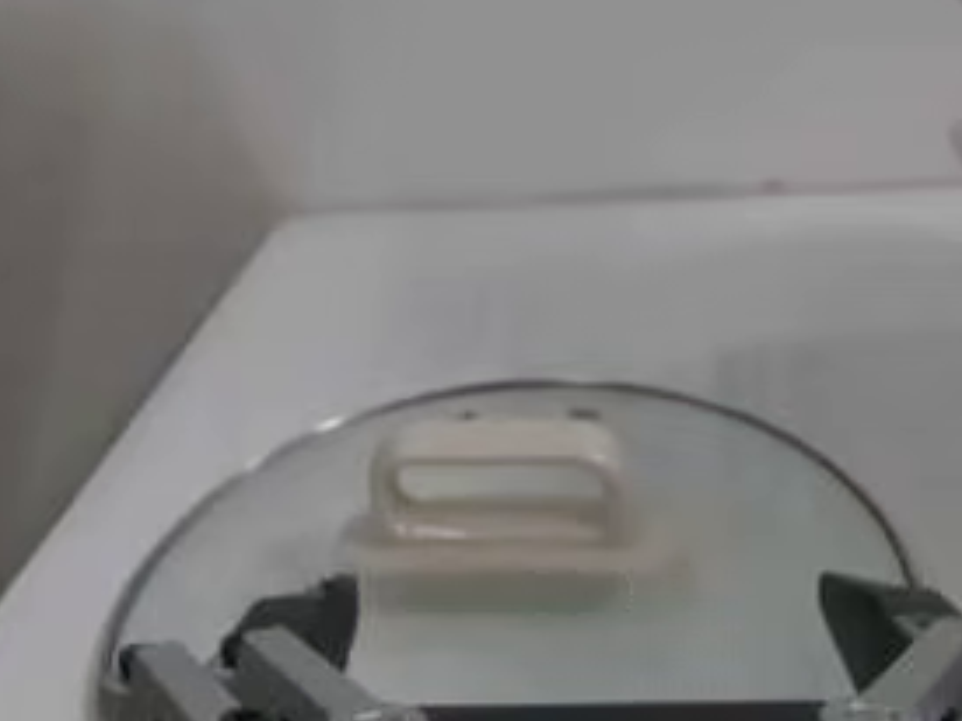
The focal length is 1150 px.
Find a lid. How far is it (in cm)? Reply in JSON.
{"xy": [585, 537], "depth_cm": 38.9}
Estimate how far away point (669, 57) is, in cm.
70.0
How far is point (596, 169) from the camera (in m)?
0.735
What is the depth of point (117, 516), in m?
0.481
